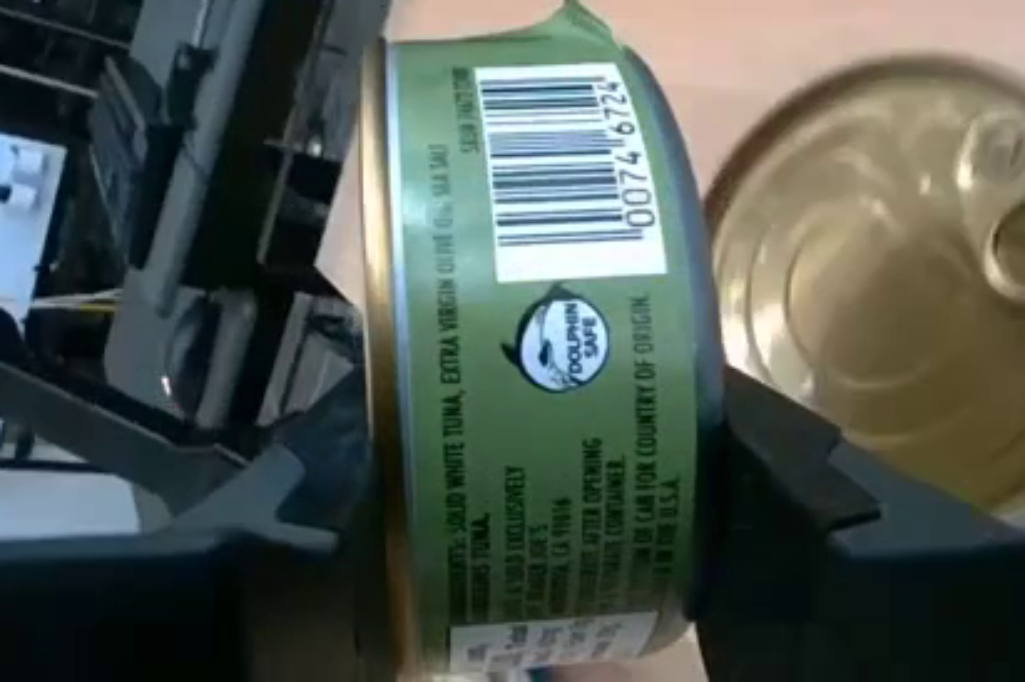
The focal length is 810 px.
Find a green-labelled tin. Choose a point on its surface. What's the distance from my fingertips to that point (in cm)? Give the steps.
Where the fingertips would meet: pixel (547, 372), depth ≈ 10.9 cm
Green-labelled tin: pixel (543, 319), depth ≈ 7.7 cm
Ahead = object depth - fingertip depth = 7.7 - 10.9 = -3.2 cm
Right of the fingertips ≈ -0.3 cm
Down from the fingertips ≈ -1.1 cm
Straight-line distance = √(ahead² + right² + down²) = √((-3.2)² + (-0.3)² + (-1.1)²) = 3.4 cm
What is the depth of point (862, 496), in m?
0.064
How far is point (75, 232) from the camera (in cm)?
288.4
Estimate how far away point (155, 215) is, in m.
0.808
